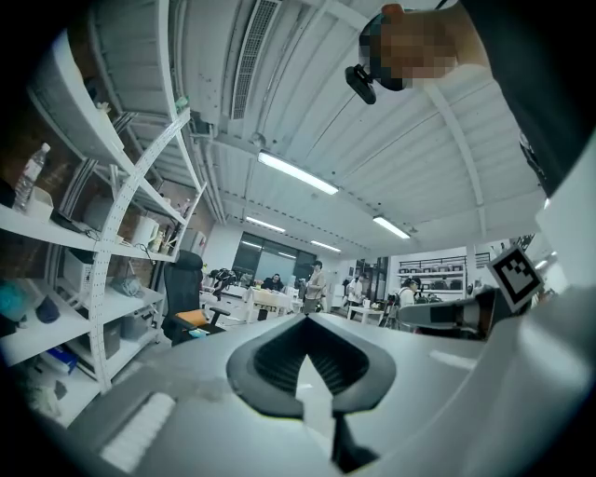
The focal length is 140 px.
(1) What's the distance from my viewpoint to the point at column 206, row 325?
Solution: 111 cm
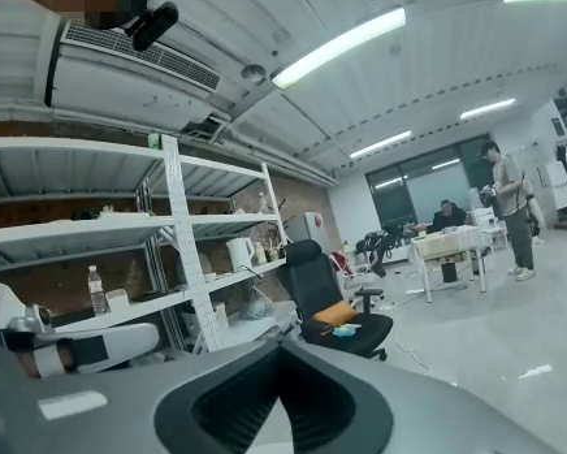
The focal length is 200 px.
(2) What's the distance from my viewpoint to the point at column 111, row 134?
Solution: 133 cm
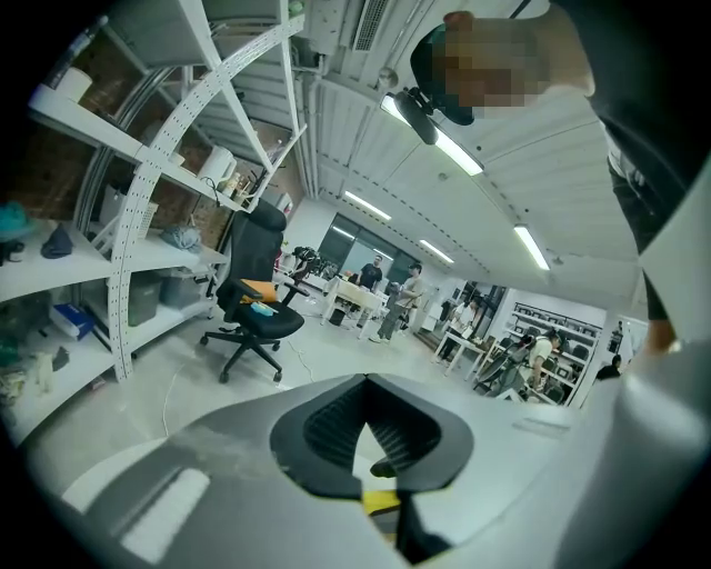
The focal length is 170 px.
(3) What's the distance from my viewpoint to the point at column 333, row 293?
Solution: 237 cm
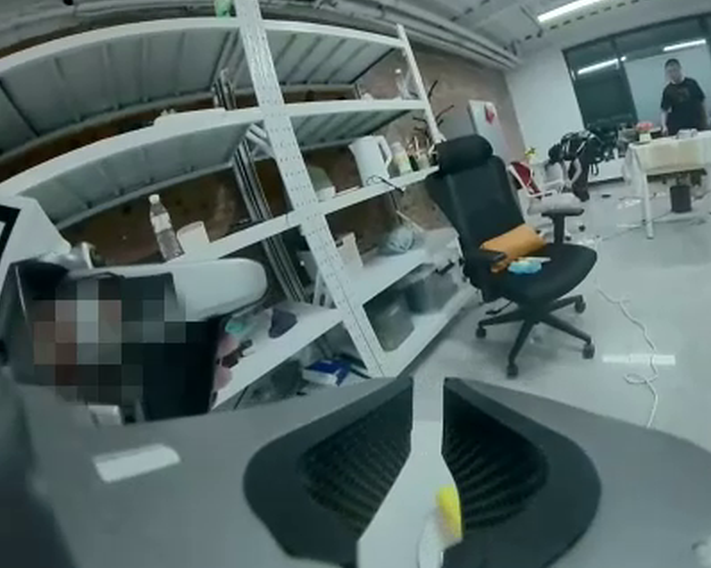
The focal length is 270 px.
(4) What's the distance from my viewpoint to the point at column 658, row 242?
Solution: 116 cm
